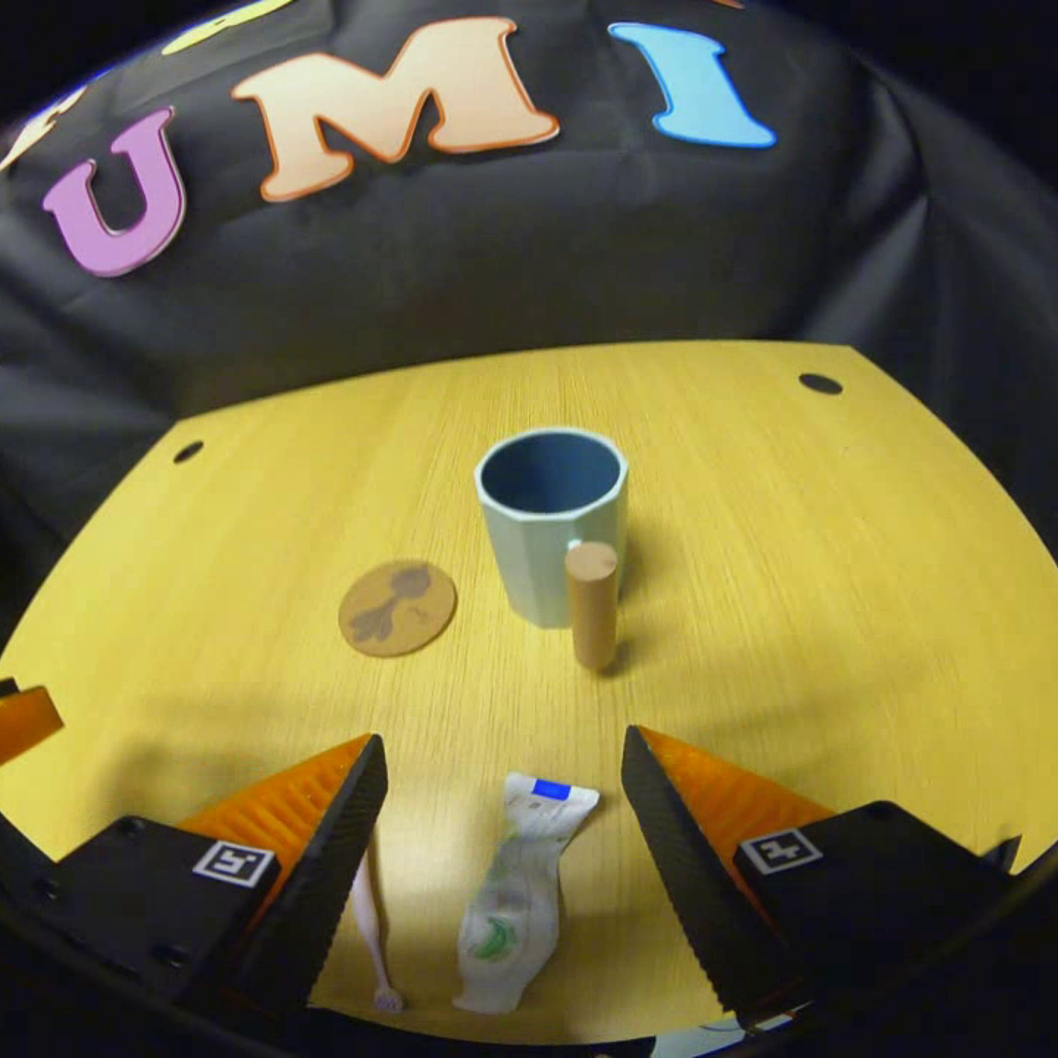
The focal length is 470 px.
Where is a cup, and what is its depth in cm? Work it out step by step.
Location: (551, 516)
Edge pixels: (487, 528), (622, 528)
Span in the image = 622 - 487 = 135 px
True span: about 6.4 cm
Depth = focal length * true span / span in the image = 470 * 6.4 / 135 = 22.3 cm
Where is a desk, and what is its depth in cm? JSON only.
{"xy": [807, 619], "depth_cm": 23.8}
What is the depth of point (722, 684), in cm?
22.4
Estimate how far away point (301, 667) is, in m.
0.279
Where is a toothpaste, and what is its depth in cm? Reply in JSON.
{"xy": [516, 898], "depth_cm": 15.4}
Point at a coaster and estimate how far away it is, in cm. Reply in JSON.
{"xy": [397, 607], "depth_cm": 30.2}
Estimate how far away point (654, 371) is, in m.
0.513
